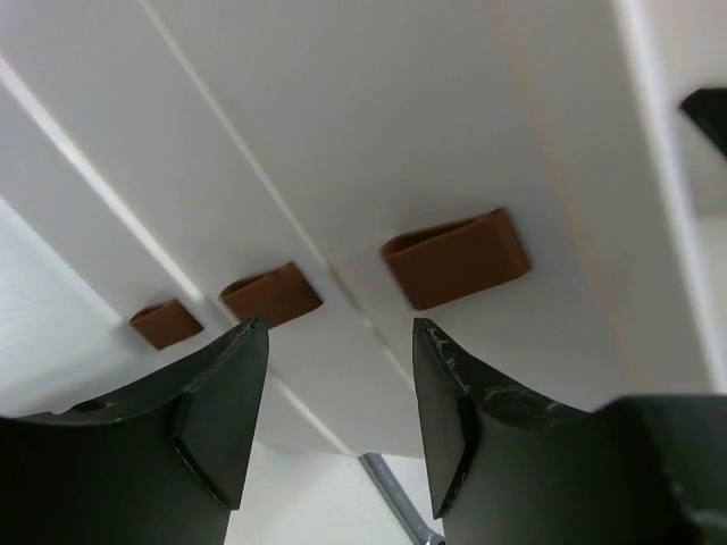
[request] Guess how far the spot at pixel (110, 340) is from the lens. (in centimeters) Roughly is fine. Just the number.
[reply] 23
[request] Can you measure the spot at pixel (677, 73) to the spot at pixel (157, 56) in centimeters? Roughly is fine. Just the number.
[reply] 24
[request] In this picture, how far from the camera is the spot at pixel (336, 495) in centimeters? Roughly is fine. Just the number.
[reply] 34
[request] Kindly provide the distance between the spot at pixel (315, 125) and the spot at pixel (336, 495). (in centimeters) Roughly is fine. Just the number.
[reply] 30
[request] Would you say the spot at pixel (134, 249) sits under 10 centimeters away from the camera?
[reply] no
